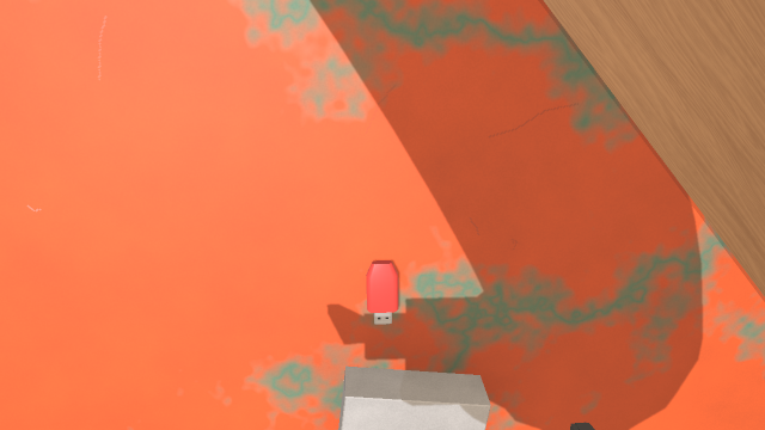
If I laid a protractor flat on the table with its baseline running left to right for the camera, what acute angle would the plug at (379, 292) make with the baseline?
89 degrees

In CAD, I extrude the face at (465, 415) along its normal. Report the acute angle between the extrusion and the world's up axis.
0 degrees

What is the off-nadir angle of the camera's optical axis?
21 degrees

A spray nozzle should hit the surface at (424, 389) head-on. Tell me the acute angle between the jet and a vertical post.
90 degrees

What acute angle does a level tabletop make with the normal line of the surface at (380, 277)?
85 degrees

